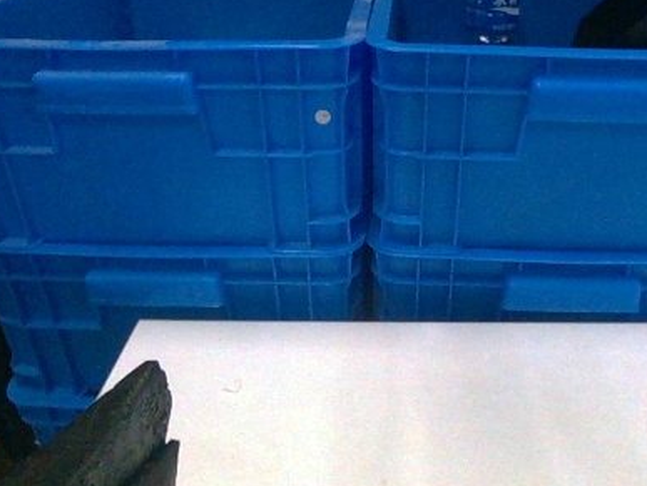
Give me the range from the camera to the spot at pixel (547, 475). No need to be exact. 0.38 meters.
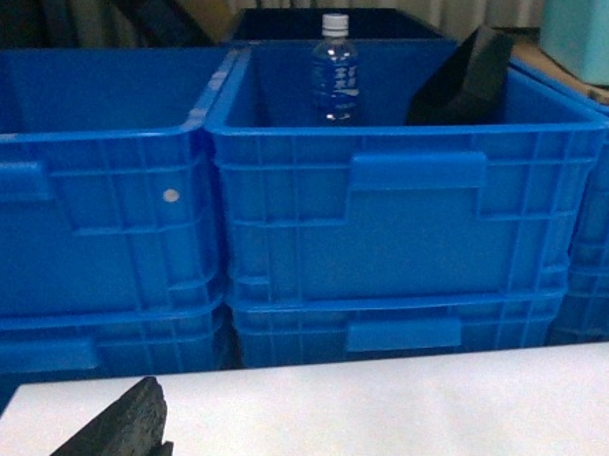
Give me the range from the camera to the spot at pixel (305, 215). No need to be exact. 0.44 meters.
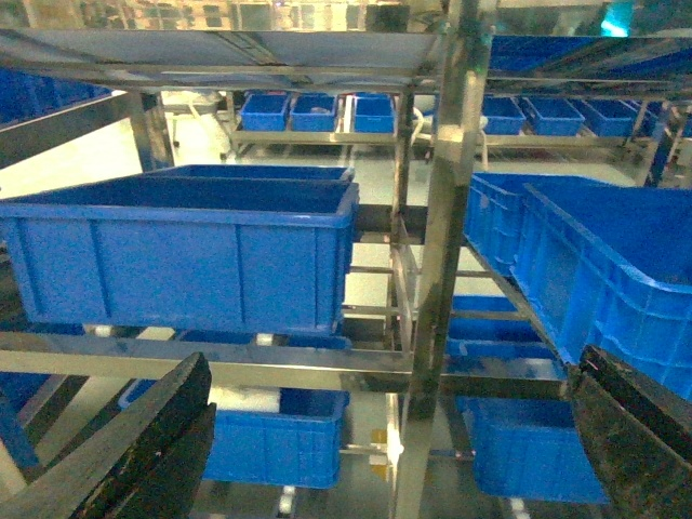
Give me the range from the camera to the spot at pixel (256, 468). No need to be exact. 0.85 meters.
